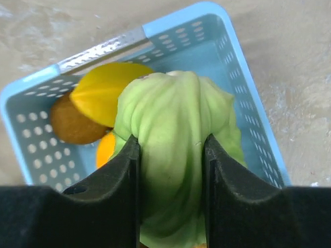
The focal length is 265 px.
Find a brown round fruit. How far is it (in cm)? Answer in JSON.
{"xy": [70, 123], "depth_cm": 25.9}
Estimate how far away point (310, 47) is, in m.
0.269
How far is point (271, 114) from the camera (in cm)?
27.9
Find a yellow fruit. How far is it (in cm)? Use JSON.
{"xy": [97, 91], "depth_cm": 21.6}
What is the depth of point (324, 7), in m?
0.265
